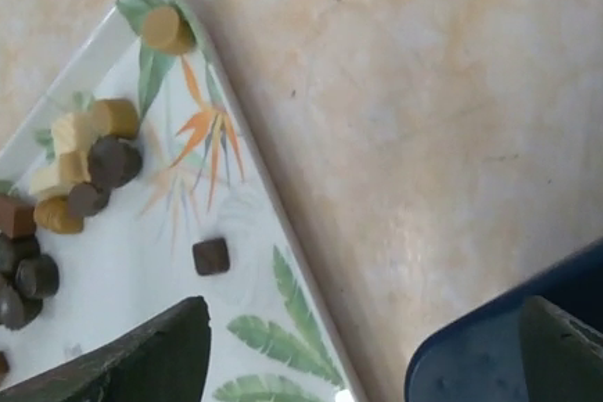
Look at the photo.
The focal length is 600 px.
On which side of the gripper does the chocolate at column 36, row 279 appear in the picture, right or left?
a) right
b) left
b
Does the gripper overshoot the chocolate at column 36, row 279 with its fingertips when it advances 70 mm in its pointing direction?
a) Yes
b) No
b
